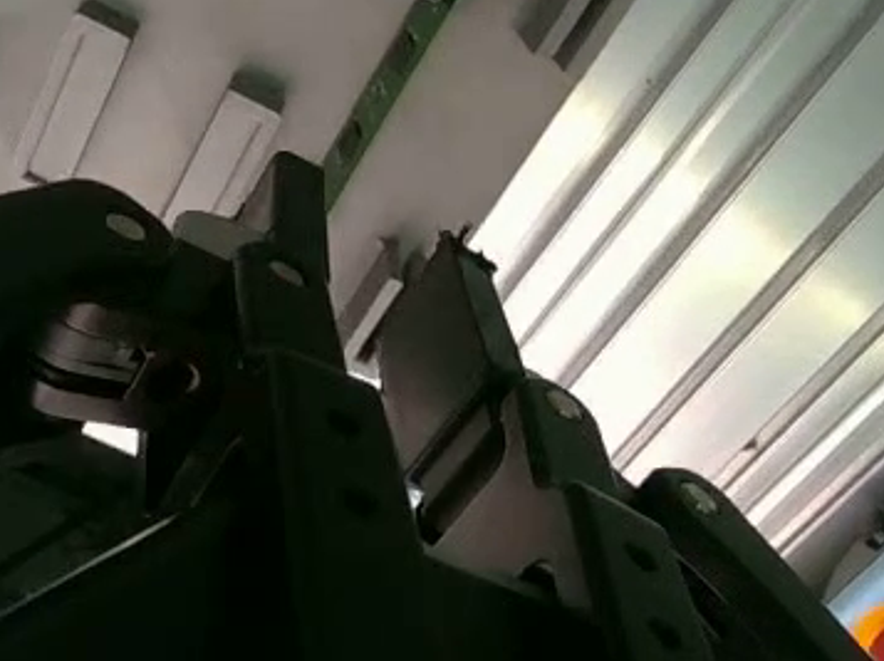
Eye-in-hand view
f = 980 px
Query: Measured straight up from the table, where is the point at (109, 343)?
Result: Measured up from the table, the point at (109, 343) is at 7.7 in.
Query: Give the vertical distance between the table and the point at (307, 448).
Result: Relative to the table, the height of the point at (307, 448) is 8.5 in.
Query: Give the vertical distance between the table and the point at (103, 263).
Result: The point at (103, 263) is 7.5 in above the table.
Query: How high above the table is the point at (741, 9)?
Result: Measured up from the table, the point at (741, 9) is at 0.0 in.
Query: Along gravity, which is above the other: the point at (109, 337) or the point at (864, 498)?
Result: Of the point at (109, 337) and the point at (864, 498), the point at (109, 337) is higher.
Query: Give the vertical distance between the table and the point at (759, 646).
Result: Relative to the table, the height of the point at (759, 646) is 8.4 in.
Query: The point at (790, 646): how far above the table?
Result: Relative to the table, the height of the point at (790, 646) is 8.4 in.
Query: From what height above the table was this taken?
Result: The lens's height over the table is 11.1 in.
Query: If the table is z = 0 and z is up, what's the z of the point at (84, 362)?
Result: Relative to the table, the height of the point at (84, 362) is 7.7 in.
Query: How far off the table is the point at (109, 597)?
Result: Measured up from the table, the point at (109, 597) is at 9.1 in.
